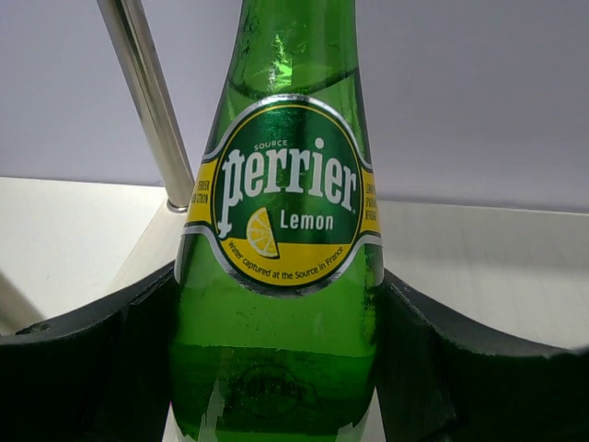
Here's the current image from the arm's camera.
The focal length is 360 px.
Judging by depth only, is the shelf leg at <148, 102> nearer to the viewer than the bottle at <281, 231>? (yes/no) No
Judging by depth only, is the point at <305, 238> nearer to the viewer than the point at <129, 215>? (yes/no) Yes
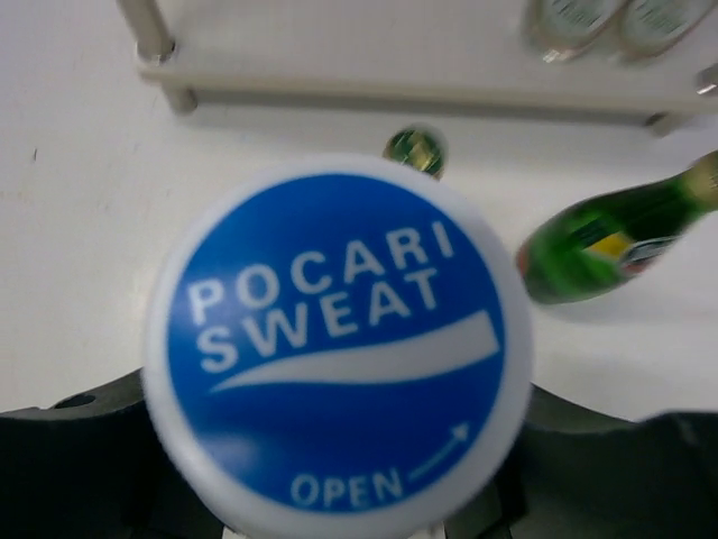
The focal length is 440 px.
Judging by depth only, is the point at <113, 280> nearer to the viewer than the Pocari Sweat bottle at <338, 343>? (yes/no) No
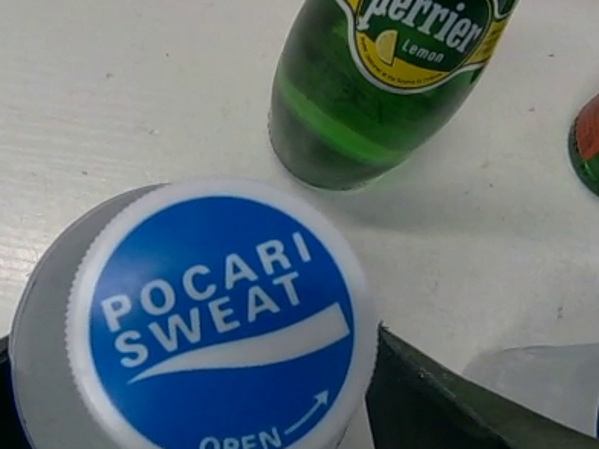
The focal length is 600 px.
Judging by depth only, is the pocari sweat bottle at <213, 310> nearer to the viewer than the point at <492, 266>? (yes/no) Yes
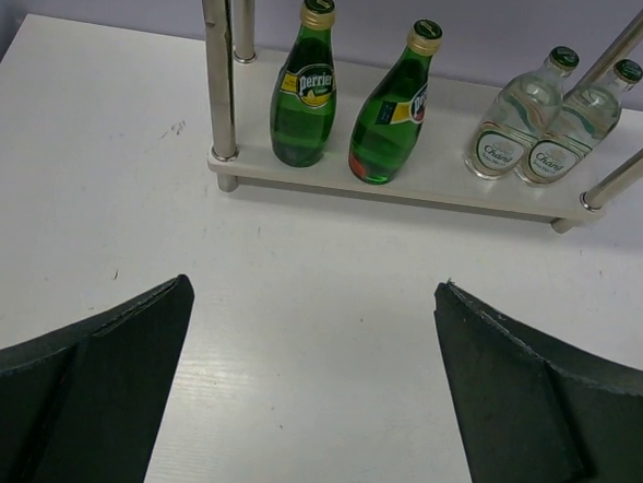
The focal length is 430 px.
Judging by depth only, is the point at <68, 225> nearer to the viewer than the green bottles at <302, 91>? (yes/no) No
